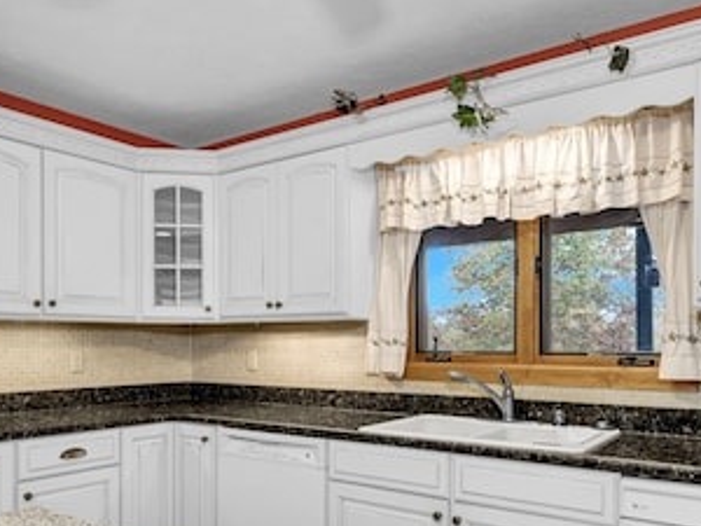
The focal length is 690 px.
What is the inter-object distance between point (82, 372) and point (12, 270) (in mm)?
799

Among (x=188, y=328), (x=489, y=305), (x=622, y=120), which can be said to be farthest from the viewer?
(x=188, y=328)

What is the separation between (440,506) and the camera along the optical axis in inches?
89.5

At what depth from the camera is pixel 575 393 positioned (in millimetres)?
2675

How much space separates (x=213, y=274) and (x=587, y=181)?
1.83 metres

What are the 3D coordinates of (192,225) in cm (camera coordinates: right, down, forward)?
(-80, -18, 353)

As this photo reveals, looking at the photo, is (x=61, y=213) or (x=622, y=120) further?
(x=61, y=213)

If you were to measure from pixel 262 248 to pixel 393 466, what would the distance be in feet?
4.43

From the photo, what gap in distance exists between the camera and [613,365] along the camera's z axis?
2.61m

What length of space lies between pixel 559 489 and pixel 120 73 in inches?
92.5

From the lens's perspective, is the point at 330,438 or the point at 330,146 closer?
the point at 330,438

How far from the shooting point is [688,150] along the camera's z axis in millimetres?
2405

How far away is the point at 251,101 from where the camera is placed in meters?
3.34

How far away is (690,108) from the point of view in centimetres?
239

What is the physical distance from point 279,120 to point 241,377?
139 centimetres

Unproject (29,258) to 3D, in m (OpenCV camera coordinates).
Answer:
(-1.39, -0.01, 2.97)

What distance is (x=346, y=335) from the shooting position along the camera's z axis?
11.1 feet

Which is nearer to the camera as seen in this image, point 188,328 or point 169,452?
point 169,452

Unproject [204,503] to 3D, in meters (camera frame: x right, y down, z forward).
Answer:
(-0.66, 1.10, 3.01)

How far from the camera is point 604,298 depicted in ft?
8.86

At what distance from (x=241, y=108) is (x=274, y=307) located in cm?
98

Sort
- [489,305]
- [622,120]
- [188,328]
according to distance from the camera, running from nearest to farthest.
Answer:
[622,120] → [489,305] → [188,328]

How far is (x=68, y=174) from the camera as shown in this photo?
318cm
